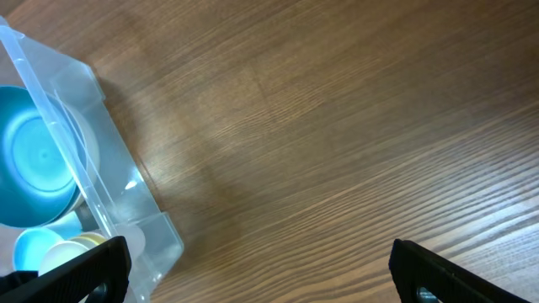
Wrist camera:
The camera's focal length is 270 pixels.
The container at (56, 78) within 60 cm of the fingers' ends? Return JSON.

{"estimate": true}

